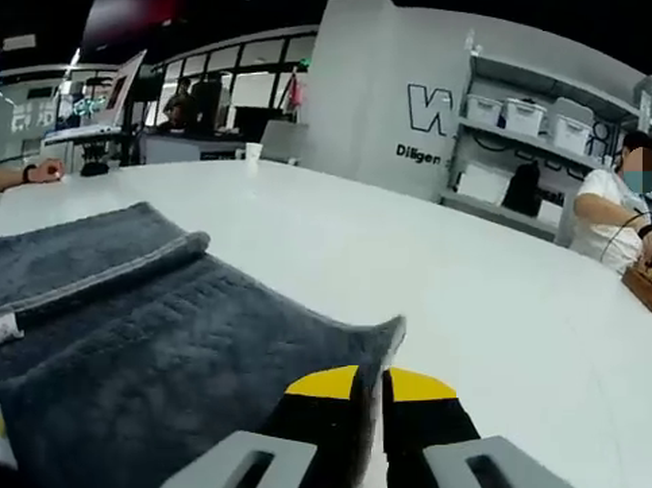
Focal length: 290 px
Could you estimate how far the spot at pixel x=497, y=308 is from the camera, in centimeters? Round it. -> The camera is 32 cm from the spot at pixel x=497, y=308.
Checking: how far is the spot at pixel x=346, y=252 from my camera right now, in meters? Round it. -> About 0.42 m from the camera.
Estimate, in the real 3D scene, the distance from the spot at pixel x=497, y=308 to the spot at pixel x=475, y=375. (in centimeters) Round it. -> approx 15 cm
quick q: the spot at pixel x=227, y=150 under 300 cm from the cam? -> Yes
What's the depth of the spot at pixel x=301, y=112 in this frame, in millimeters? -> 2814 mm from the camera.
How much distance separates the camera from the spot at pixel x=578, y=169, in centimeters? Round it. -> Roughly 179 cm from the viewpoint.
